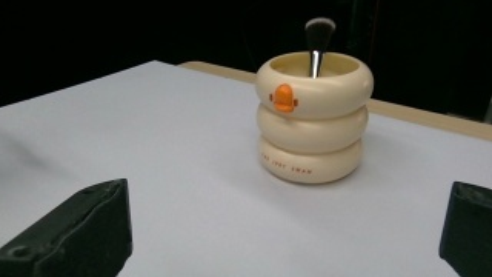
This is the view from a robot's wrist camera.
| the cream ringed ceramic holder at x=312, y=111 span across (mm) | 96 |
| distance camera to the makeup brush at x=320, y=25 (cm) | 31 |
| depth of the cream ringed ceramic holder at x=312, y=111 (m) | 0.26 |
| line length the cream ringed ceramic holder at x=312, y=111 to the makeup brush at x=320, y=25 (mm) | 97 |
